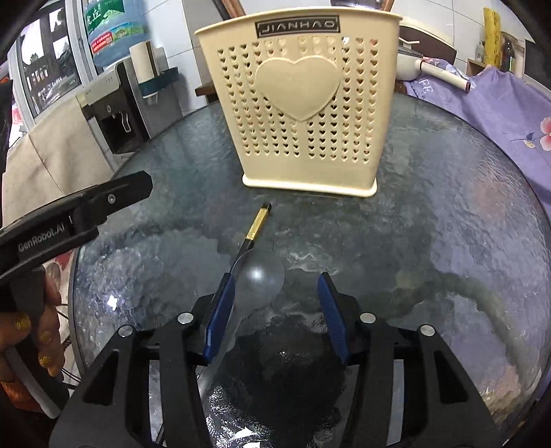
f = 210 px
how far between the point at (347,138) and the point at (110,230)
Report lengths in m. No need to be exact. -> 0.28
How far is the point at (327,394) from me, looking through this camera, in m? No need to be exact. -> 0.09
How far are the point at (327,394) and the point at (413,248) from each other, in m? No need to be exact. -> 0.12
Of the point at (399,263) and the point at (110,230), which is a longer way from the camera? -> point at (110,230)
Tell me if the point at (347,138) is farther away than the point at (300,364). (Y/N) -> Y.
Okay, how far behind the point at (413,248) does the point at (404,170) sit, in m? No need to be exact. -> 0.06
How far apart are the point at (399,263) and the point at (404,170) in real space, point to point, in m? No need to be exact. -> 0.12
